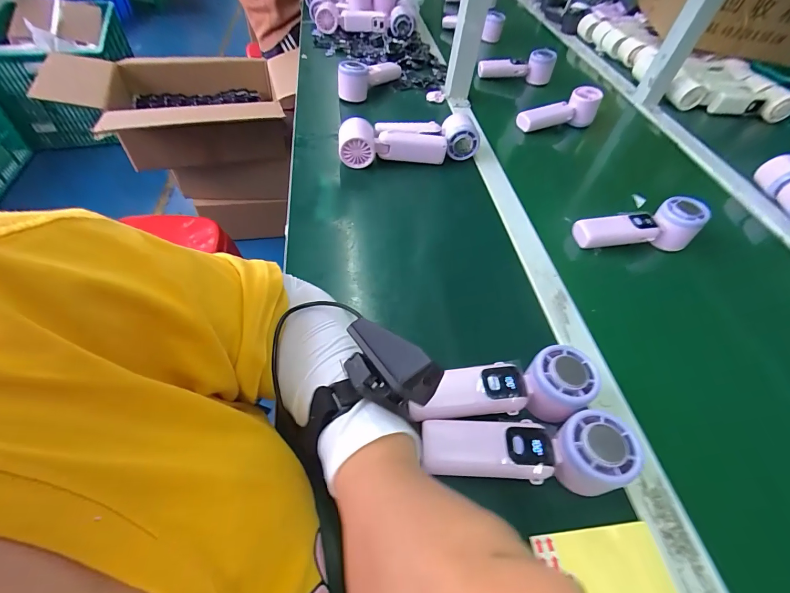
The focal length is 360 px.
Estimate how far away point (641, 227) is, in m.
0.480
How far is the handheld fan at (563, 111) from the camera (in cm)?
70.5
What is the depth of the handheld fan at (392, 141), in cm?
58.3
